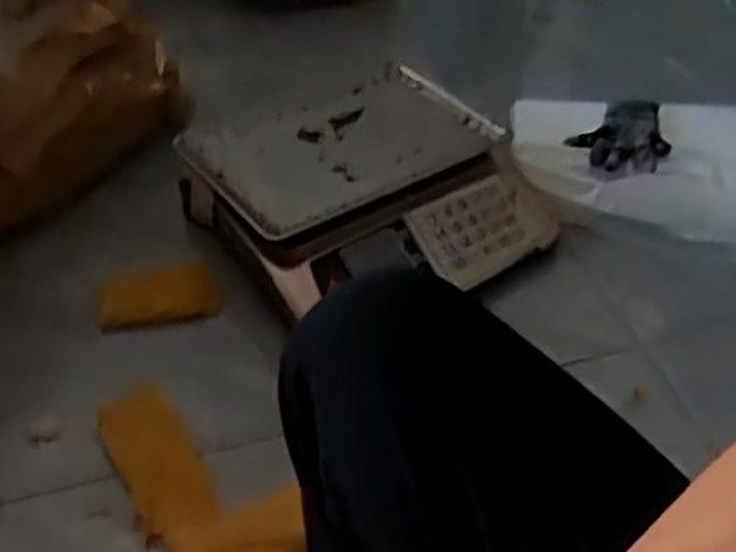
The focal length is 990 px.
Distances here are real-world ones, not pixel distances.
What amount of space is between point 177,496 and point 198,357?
0.606 ft

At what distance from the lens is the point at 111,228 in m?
1.170

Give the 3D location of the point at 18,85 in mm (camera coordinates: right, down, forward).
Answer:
(-396, -216, 1109)

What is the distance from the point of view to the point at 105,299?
105.6cm

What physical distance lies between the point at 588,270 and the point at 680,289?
0.100 metres

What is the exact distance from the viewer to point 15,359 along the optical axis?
3.359 feet

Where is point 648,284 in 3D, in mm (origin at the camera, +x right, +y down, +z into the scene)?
(310, 9, 1098)

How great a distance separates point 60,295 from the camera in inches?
43.58

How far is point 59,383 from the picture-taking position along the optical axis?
100.1 centimetres

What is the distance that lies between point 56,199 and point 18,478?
37.5 cm

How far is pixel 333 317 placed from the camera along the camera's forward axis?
502 mm

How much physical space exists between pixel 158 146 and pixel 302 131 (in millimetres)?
180

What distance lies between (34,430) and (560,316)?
0.554m

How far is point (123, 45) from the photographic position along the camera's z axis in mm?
1201

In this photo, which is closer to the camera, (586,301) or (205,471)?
(205,471)

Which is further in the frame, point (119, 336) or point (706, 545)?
point (119, 336)

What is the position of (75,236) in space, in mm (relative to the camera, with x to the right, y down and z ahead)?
(-347, -46, 1160)

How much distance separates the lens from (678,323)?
3.477 ft

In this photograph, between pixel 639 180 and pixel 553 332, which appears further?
pixel 639 180

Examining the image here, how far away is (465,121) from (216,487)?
523 mm

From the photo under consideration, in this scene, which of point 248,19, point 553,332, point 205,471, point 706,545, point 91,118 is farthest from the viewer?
point 248,19

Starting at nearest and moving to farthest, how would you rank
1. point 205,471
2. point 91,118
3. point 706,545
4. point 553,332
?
point 706,545 < point 205,471 < point 553,332 < point 91,118

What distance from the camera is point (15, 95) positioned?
3.649 ft
